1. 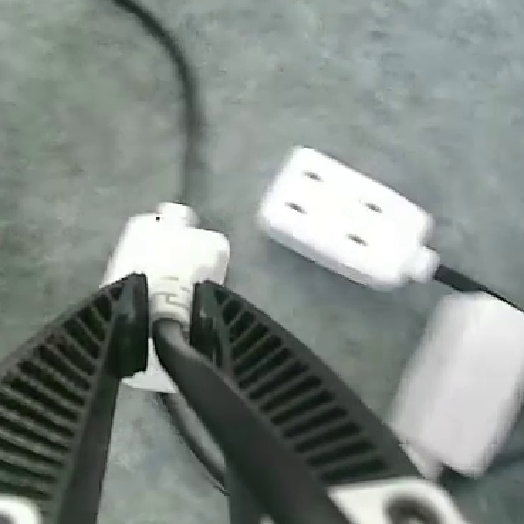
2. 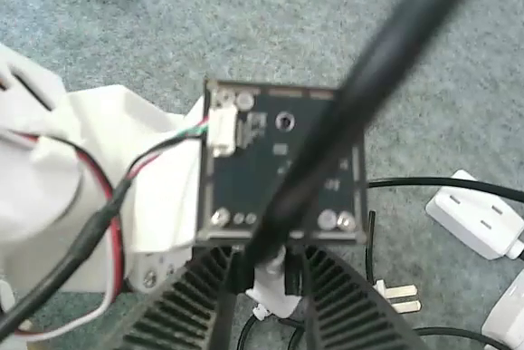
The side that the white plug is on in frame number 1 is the left.
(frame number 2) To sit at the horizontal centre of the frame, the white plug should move left.
